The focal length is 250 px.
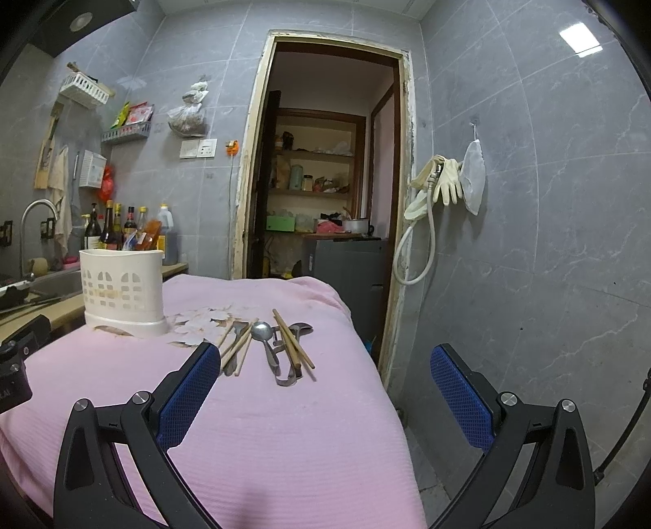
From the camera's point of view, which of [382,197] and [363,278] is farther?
[382,197]

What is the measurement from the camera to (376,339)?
52.99 inches

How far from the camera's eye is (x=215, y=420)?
18.3 centimetres

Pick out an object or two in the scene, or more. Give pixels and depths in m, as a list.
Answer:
- wooden chopsticks [294,341]: 0.330 m
- metal spoon [263,330]: 0.377 m

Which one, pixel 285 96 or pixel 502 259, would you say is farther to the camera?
pixel 285 96

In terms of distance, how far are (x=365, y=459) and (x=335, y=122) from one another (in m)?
2.569

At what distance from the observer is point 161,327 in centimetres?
32.8

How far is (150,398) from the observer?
6.0 centimetres

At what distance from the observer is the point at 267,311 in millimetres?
503

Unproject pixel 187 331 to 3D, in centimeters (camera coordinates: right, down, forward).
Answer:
(-21.4, 9.5, 34.7)

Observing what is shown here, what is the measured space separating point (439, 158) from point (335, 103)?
173.8cm

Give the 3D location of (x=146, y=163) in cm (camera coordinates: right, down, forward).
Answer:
(-82.3, -50.3, 87.3)

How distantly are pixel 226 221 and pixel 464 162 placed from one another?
0.949 m

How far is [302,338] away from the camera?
1.230 ft

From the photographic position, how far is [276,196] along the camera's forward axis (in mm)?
2259

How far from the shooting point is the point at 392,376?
1.184 meters

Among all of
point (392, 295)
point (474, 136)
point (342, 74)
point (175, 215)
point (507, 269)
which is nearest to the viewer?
point (507, 269)

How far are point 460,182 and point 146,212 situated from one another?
130.0 centimetres
